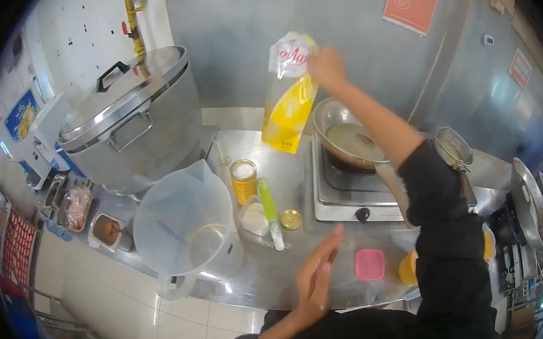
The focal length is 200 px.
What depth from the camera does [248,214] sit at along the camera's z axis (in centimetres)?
53.6

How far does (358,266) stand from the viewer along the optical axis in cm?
49.2

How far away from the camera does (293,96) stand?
0.386 m

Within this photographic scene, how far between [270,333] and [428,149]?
1.178 feet

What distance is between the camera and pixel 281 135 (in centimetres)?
42.2

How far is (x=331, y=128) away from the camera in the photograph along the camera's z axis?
61.9cm

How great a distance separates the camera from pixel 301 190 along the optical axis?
30.52 inches

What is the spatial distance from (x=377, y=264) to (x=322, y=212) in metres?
0.243

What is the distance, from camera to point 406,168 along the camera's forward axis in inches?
8.29

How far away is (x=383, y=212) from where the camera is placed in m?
0.539

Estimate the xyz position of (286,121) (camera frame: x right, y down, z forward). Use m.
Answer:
(0.030, -0.100, 0.405)

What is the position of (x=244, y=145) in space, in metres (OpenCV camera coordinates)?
(-0.132, -0.118, 0.950)

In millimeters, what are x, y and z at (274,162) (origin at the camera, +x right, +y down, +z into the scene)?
(14, -34, 922)

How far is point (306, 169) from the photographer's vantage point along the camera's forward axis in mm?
799
